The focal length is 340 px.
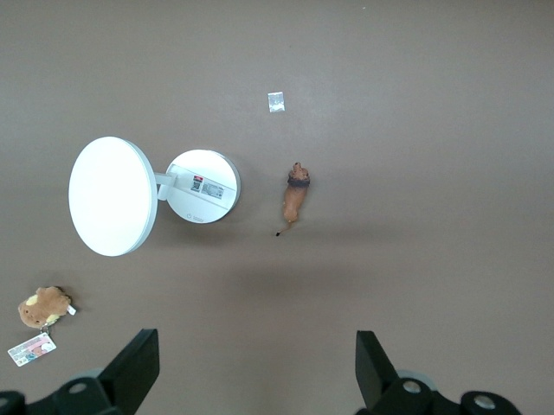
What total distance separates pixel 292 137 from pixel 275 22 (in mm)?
175

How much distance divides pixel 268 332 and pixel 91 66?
53.5 centimetres

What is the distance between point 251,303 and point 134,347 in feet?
1.548

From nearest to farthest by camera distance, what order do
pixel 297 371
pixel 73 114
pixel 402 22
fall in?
pixel 402 22
pixel 73 114
pixel 297 371

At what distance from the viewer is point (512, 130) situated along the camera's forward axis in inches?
20.74

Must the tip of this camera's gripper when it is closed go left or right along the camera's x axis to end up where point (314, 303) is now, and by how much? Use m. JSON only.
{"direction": "right", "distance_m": 0.071}

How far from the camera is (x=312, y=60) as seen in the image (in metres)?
0.521

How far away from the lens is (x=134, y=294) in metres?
0.595

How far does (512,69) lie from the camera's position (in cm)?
51.2

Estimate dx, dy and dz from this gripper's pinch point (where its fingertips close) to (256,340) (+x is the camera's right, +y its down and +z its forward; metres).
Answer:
(-0.031, 0.169, 0.436)

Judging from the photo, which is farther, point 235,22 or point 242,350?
point 242,350

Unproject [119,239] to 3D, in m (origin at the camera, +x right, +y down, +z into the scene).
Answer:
(-0.153, 0.027, 0.318)

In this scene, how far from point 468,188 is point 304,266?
29.9 cm

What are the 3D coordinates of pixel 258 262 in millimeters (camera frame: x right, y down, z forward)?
(-37, 88, 577)

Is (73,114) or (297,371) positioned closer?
(73,114)

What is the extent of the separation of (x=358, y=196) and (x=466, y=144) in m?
0.188

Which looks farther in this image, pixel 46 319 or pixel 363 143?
pixel 46 319

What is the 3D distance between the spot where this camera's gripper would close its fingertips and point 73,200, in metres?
0.277

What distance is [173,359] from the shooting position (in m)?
0.613

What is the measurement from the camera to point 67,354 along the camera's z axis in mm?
620

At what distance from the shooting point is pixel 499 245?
557 mm

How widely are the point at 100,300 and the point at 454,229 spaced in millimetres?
629

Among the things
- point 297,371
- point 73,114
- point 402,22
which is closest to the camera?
point 402,22

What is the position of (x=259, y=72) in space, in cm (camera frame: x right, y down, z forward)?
(-3.2, -21.9, 52.7)

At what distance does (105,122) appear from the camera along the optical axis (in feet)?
1.797

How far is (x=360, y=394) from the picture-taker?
609 millimetres

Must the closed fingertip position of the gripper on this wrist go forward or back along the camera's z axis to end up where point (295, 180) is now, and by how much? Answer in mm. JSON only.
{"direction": "forward", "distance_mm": 319}
